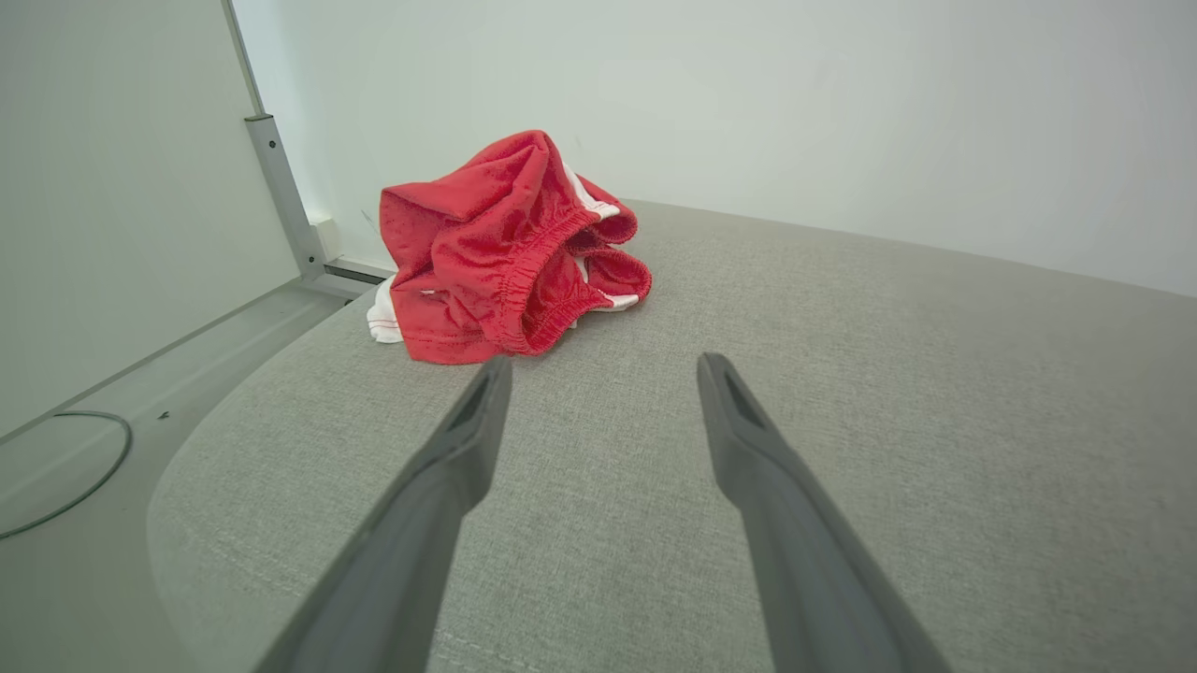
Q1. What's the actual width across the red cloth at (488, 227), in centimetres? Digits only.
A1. 16

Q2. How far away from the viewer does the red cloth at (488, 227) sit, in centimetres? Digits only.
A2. 25

